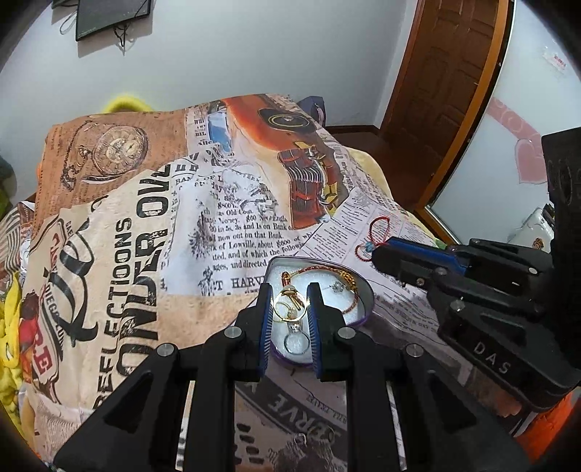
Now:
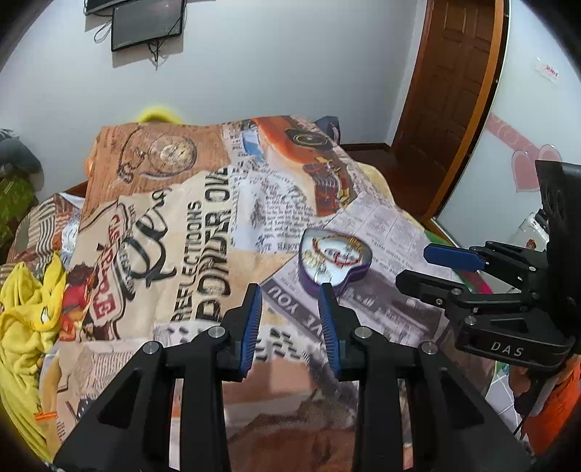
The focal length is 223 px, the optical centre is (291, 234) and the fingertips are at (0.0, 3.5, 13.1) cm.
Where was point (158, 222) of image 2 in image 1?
[83, 251]
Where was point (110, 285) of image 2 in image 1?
[43, 336]
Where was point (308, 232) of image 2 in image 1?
[276, 262]
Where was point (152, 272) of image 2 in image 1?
[76, 325]
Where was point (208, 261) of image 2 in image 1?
[129, 320]
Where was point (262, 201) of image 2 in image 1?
[212, 212]
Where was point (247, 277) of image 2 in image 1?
[186, 336]
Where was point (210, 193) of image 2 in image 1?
[143, 204]
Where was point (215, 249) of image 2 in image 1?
[141, 297]
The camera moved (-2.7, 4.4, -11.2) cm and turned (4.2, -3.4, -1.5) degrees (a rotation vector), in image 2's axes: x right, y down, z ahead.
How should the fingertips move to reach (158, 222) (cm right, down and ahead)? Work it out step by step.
Same point in image 1: (83, 251)
Lens distortion: too large to triangulate
Depth ≈ 29.5 cm
Right of the camera ≈ -20.2 cm
Down from the camera ≈ -1.8 cm
Offset = (right, down, depth) - fingertips = (-20.2, -1.8, 29.5) - (0.0, 3.5, 13.1) = (-20.2, -5.3, 16.4) cm
If I closed now, would that point be between the fingertips? no
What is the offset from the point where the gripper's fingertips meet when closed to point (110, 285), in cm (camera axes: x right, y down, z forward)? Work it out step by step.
Same point in image 1: (43, 336)
Lens distortion: too large to triangulate
Depth ≈ 22.0 cm
Right of the camera ≈ -24.3 cm
Down from the camera ≈ 6.9 cm
Offset = (right, down, depth) - fingertips = (-24.3, 6.9, 22.0) - (0.0, 3.5, 13.1) = (-24.3, 3.4, 8.9) cm
If I closed now, would that point be between the fingertips? no
